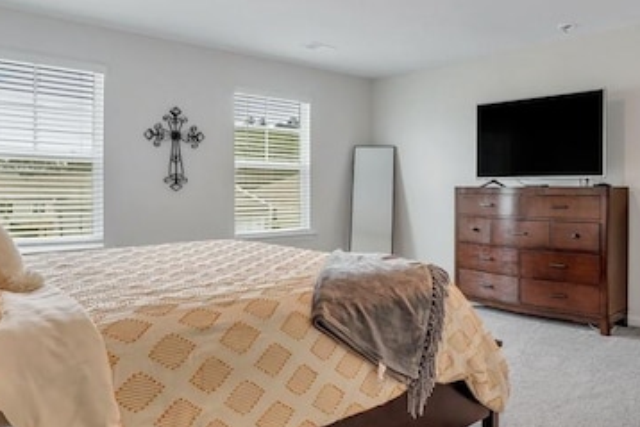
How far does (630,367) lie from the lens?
3.12m

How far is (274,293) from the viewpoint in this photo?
1946mm

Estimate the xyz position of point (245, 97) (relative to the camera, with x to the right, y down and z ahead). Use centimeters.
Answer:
(-67, -111, 536)

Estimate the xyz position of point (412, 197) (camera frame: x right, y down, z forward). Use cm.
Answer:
(101, -18, 585)

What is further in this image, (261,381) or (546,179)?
(546,179)

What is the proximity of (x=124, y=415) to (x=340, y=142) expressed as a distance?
4748 millimetres

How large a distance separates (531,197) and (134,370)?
3.47m

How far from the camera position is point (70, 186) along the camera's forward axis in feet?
14.9

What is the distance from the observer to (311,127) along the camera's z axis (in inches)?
229

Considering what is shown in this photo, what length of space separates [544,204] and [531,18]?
143 cm

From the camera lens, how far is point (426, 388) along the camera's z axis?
201cm

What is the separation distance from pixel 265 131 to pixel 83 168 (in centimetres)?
166

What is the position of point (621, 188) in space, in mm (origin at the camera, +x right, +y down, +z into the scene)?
(2348, -192, 3969)

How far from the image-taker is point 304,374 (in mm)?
1818

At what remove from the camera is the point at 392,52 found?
16.5 ft

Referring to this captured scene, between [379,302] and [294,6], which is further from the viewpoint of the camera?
[294,6]

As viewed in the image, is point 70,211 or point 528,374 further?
point 70,211

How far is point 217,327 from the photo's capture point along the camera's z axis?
174 centimetres

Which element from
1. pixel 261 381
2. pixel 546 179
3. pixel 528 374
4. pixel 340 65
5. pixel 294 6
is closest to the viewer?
pixel 261 381

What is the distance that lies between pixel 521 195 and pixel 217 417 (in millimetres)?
3356

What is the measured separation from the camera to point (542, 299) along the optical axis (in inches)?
165

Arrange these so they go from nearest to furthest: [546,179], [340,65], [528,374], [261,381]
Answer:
[261,381] < [528,374] < [546,179] < [340,65]

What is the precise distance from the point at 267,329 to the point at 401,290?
1.78ft
